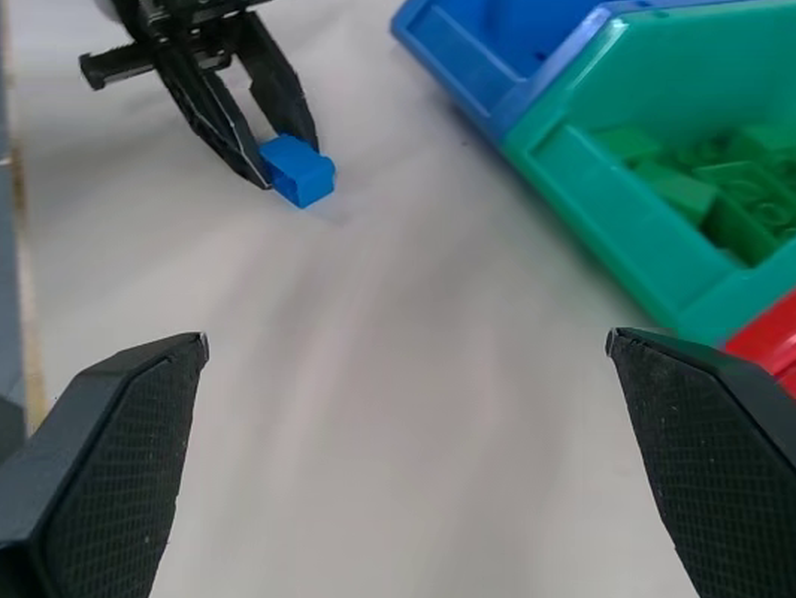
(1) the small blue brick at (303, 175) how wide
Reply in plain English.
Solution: The real-world width of the small blue brick at (303, 175) is close to 2.4 cm.
